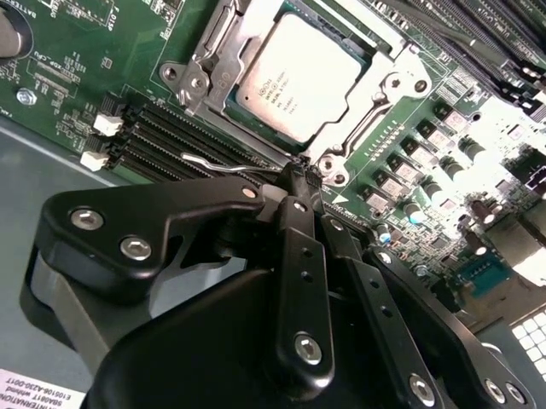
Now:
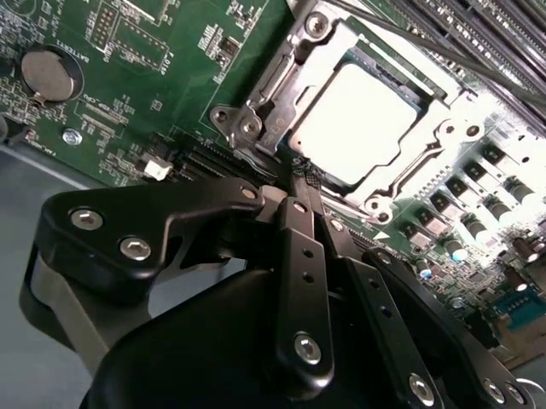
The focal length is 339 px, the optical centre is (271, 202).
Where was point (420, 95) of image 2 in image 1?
[363, 47]
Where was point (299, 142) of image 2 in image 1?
[246, 98]
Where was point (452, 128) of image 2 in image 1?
[398, 82]
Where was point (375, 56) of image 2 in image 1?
[317, 8]
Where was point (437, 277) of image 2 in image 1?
[399, 243]
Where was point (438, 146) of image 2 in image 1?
[387, 101]
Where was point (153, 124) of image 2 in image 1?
[105, 83]
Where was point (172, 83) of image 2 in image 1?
[120, 39]
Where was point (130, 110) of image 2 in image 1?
[81, 68]
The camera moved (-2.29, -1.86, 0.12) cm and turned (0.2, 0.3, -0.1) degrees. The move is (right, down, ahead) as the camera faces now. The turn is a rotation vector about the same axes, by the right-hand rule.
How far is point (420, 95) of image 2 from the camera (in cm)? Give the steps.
Same point in image 1: (363, 47)
Lens distortion: small
With the camera's turn undone = (363, 47) rotated by (-0.2, -0.3, 0.1) degrees = (361, 49)
Shift in x = 361 − 420 = -59 px
Pixels from centre = 361 − 271 = 90 px
Depth = (focal length × move right − pixels from centre × move ahead) ÷ shift = (339 × (-2.29) − 90 × 0.12) ÷ (-59) = (-776.31 − 10.8) ÷ (-59) = -787.11 ÷ (-59) = 13.3 cm
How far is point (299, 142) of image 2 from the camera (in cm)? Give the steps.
Same point in image 1: (246, 98)
Lens distortion: small
With the camera's turn undone = (246, 98) rotated by (-0.2, -0.3, 0.1) degrees = (244, 99)
Shift in x = 244 − 299 = -55 px
Pixels from centre = 244 − 271 = -27 px
Depth = (focal length × move right − pixels from centre × move ahead) ÷ shift = (339 × (-2.29) − (-27) × 0.12) ÷ (-55) = (-776.31 − (-3.24)) ÷ (-55) = -773.07 ÷ (-55) = 14.1 cm
